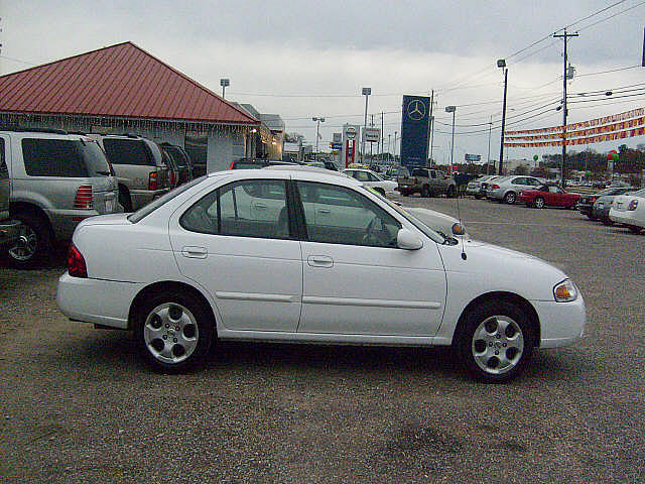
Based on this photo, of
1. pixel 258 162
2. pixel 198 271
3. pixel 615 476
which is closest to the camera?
pixel 615 476

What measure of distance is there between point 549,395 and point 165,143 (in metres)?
18.9

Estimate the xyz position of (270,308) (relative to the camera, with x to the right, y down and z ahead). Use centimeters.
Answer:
(-42, 53, 550)

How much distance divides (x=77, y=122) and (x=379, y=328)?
24994 mm

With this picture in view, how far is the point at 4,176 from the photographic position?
862cm

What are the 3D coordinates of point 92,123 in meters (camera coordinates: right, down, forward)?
(-9.34, -4.80, 27.72)

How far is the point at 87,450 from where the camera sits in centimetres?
421

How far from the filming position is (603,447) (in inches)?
179

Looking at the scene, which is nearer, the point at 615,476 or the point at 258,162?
the point at 615,476

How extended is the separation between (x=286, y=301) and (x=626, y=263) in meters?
10.7

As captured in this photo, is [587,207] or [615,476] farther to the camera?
[587,207]

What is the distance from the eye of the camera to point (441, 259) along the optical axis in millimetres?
5613

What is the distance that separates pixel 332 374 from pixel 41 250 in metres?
6.28

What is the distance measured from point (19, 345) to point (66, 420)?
6.79ft

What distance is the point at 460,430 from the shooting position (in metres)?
4.75

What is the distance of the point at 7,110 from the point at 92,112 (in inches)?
131

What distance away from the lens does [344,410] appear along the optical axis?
5016 mm

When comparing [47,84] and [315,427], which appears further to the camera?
[47,84]

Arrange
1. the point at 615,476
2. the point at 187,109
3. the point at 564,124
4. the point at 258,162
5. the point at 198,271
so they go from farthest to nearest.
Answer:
the point at 564,124 → the point at 187,109 → the point at 258,162 → the point at 198,271 → the point at 615,476

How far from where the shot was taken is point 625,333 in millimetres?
7754

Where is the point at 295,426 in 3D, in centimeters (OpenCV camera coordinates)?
(-18, 127, 470)

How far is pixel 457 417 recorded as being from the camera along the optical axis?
497cm

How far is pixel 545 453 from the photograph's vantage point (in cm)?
443
